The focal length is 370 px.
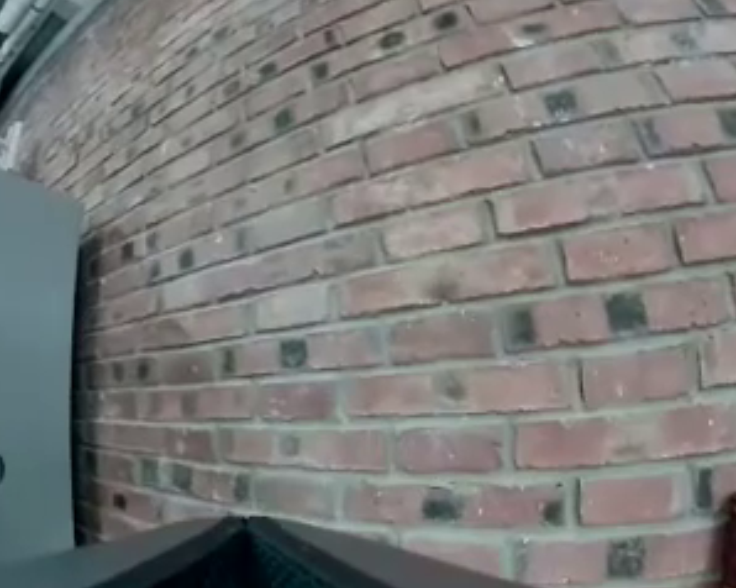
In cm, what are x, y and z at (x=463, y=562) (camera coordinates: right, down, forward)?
(11.4, 26.8, 34.2)

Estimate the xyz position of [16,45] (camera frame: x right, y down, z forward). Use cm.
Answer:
(-131.9, -110.5, 94.0)

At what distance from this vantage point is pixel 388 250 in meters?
0.441

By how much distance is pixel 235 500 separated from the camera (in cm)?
42.9

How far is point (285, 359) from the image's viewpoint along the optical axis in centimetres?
45.3

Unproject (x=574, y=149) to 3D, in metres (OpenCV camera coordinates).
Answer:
(0.227, -0.154, 0.399)

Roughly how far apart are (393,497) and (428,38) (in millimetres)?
573

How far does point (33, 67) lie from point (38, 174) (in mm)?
886

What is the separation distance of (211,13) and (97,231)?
0.541 metres

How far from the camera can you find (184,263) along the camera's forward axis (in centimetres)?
54.3

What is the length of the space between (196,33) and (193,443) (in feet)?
2.707

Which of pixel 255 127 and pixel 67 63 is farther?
pixel 67 63

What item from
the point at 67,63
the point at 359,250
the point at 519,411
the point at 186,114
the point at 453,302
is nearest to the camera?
the point at 519,411

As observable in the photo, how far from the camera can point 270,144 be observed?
20.90 inches

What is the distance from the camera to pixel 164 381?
510mm

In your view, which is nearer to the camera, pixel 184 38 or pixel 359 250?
pixel 359 250

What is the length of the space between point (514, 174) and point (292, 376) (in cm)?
34.5

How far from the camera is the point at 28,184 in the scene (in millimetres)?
468

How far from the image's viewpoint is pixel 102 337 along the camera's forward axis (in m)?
0.585

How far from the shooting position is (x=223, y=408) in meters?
0.467

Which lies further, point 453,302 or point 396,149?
point 396,149

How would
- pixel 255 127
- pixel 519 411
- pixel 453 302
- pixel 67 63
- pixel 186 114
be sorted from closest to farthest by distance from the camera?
pixel 519 411 → pixel 453 302 → pixel 255 127 → pixel 186 114 → pixel 67 63

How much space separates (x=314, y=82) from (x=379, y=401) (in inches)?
17.96
